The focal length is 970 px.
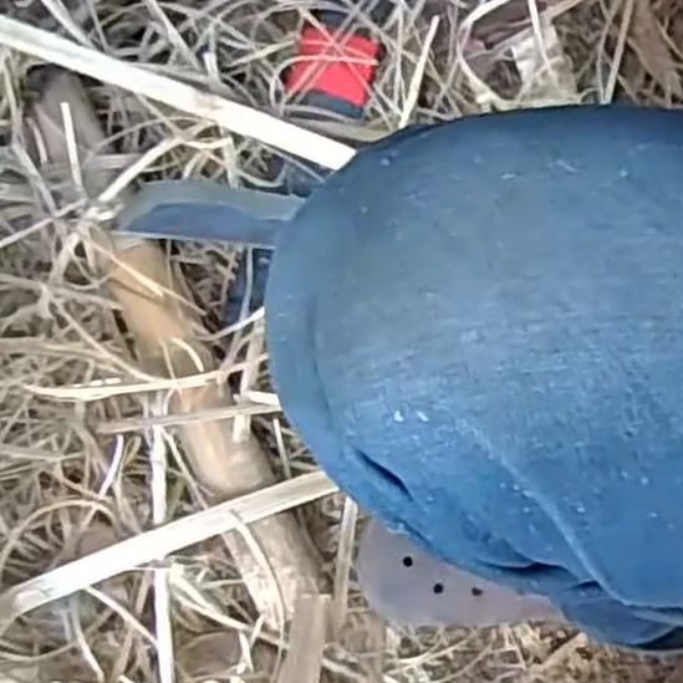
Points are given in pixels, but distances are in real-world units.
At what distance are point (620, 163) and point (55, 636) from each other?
19.22 inches

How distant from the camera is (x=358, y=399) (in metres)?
0.24

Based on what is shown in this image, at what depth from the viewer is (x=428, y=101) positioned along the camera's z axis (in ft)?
2.52

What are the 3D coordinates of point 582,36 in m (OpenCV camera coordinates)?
(0.194, -0.245, 0.770)

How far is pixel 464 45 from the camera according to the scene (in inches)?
30.58

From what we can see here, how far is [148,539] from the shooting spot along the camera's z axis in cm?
58.0

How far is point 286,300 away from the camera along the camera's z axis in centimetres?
26.7

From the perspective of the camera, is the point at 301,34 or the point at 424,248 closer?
the point at 424,248

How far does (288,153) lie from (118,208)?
0.417ft

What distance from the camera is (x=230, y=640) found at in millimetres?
603

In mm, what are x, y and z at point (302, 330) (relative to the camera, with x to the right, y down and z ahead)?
(-10, -3, 258)

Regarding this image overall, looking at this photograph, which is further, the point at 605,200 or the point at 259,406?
the point at 259,406

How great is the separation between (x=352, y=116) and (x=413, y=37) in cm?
7.5

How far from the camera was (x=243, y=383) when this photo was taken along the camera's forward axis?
64.3cm

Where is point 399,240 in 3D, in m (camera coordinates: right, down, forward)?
(0.015, -0.025, 0.240)

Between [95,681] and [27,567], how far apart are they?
0.08 m

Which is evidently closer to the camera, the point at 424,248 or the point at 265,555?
the point at 424,248

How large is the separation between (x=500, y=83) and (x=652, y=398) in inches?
23.80

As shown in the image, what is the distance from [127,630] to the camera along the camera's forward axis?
0.60 metres

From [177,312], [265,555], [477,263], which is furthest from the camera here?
[177,312]

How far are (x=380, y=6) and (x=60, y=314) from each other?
332mm

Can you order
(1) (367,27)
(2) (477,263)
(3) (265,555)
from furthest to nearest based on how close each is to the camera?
(1) (367,27) > (3) (265,555) > (2) (477,263)

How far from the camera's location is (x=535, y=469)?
0.25 meters
